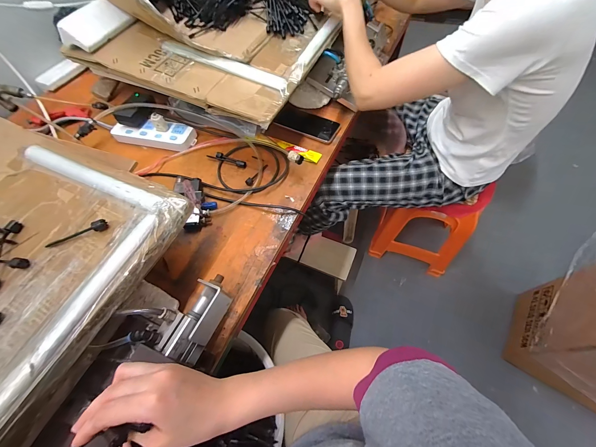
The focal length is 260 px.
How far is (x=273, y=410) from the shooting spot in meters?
0.27

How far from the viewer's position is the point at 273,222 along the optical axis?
0.53 metres

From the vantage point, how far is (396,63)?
510 millimetres

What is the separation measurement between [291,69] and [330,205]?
34.1 centimetres

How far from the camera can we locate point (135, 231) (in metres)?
0.37

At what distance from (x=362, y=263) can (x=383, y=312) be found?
0.775 feet

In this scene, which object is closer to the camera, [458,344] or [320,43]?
[320,43]

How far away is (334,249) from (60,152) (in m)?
0.88

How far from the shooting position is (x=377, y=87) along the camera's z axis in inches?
20.82

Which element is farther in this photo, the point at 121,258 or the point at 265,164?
the point at 265,164

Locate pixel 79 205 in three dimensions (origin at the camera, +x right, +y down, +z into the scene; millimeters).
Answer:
(-344, -28, 405)

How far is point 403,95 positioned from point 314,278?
842 millimetres

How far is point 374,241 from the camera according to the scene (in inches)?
47.49

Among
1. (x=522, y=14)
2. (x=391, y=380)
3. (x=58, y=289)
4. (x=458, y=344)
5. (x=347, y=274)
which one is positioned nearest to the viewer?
(x=391, y=380)

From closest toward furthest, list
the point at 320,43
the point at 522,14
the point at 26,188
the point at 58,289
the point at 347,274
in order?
1. the point at 58,289
2. the point at 522,14
3. the point at 26,188
4. the point at 320,43
5. the point at 347,274

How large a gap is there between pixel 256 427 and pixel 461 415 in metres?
0.42

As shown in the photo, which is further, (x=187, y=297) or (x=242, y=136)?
(x=242, y=136)

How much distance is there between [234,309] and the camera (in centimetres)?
45.1

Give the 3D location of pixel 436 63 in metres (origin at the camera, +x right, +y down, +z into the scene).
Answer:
(0.259, -0.297, 0.479)

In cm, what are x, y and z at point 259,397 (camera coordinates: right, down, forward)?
(-4.1, 18.3, 27.0)

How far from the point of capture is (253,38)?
62.0cm

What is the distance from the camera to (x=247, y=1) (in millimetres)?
649

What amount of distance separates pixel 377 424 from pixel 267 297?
38.41 inches
